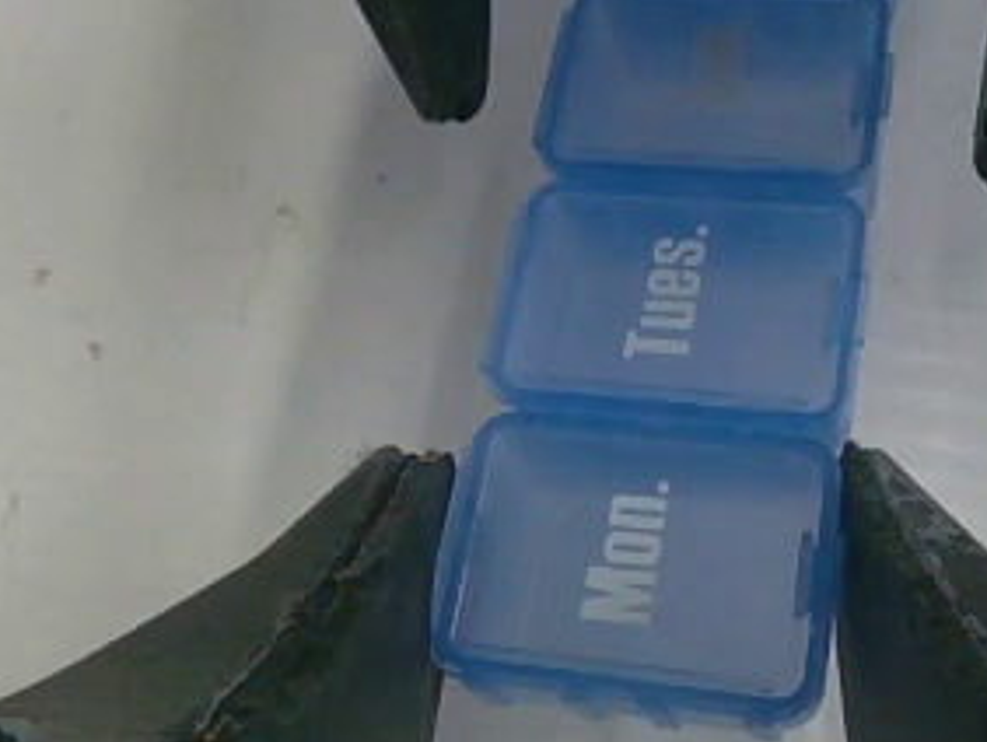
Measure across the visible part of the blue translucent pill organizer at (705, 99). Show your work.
Physical size ≈ 3.9 cm
Edges: (547, 85), (880, 134)
Apparent size = √((880 − 547)² + (134 − 85)²) = 337 px
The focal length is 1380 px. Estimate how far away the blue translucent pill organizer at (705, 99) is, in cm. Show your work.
Distance from the camera = focal length × physical size / apparent size = 1380 × 3.9 / 337 = 16.0 cm
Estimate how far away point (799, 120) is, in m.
0.153
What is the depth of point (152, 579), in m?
0.195
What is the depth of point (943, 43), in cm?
21.3
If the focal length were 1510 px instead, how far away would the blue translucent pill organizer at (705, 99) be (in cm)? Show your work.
Distance from the camera = focal length × physical size / apparent size = 1510 × 3.9 / 337 = 17.5 cm
